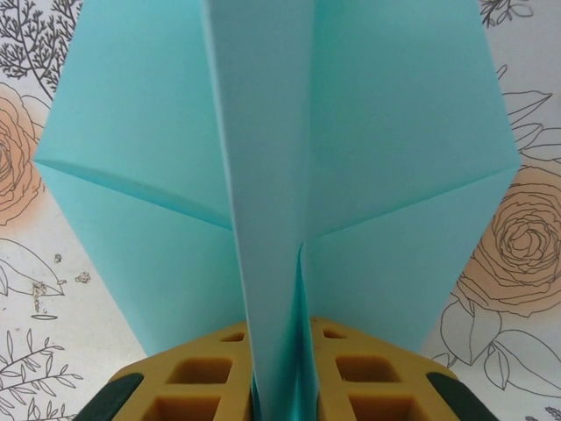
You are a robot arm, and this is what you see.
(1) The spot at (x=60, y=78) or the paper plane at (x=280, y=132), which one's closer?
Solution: paper plane at (x=280, y=132)
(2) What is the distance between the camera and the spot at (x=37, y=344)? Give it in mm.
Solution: 102
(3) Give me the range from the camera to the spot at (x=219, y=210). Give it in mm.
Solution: 87
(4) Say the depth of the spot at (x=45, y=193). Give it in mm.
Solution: 96
